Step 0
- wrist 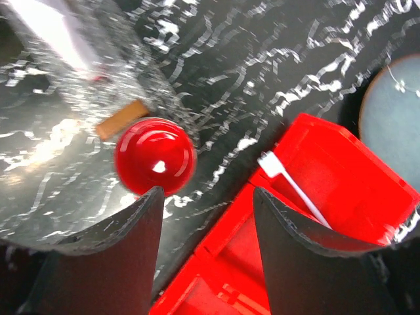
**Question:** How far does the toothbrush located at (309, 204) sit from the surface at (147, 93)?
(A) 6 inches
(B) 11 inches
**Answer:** B

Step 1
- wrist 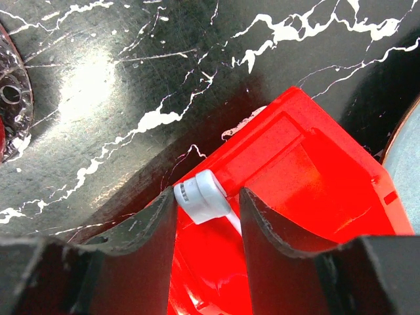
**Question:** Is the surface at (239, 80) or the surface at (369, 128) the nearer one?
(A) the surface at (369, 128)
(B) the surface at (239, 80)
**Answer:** B

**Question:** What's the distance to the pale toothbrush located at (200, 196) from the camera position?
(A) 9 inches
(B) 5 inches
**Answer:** B

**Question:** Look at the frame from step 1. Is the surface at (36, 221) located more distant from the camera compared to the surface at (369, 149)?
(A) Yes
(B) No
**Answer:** B

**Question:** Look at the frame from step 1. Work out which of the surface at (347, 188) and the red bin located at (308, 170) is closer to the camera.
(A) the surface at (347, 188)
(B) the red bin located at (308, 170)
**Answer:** A

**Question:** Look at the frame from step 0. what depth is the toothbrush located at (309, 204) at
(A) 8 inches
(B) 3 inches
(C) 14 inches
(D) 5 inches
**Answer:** C

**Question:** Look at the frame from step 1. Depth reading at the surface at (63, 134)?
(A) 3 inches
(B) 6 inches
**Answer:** B

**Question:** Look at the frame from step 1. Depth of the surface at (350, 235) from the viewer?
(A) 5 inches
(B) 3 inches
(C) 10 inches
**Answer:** C

